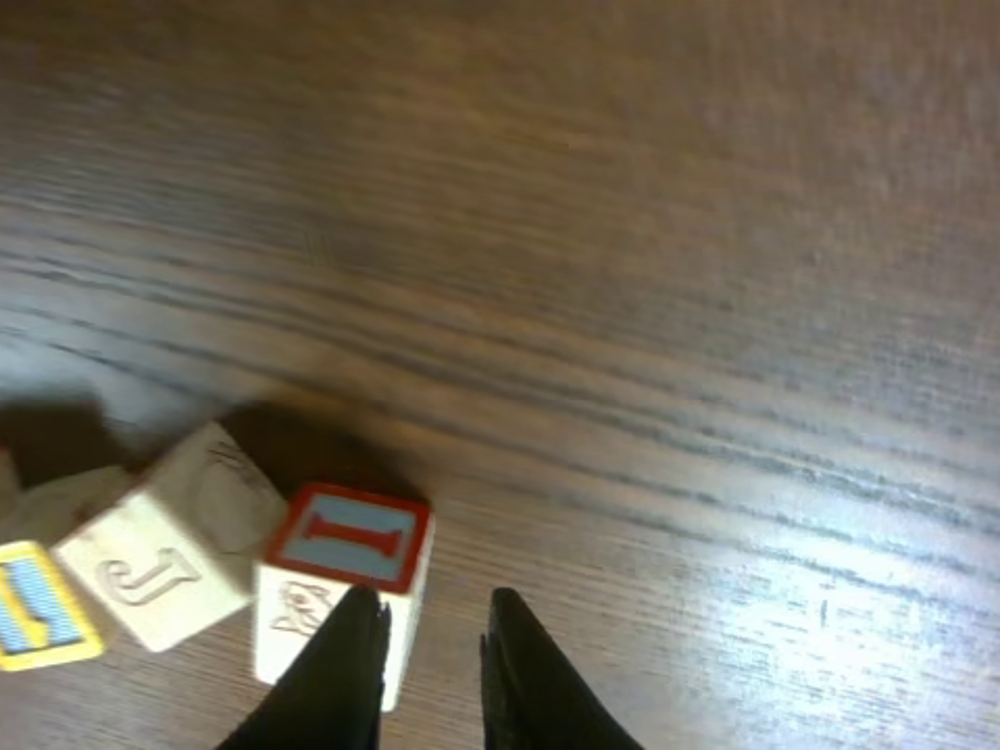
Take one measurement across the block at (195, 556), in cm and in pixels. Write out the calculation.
True size ≈ 3.0 cm
Edge pixels: (136, 488), (239, 608)
Size in pixels = sqrt((239 - 136)^2 + (608 - 488)^2) = 158 px
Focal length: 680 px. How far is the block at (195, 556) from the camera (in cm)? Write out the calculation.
Distance = focal length * true size / size in pixels = 680 * 3.0 / 158 = 12.9 cm
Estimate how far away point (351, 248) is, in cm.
13.2
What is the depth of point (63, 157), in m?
0.135
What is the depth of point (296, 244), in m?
0.134
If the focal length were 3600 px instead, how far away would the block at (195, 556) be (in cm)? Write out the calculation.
Distance = focal length * true size / size in pixels = 3600 * 3.0 / 158 = 68.4 cm
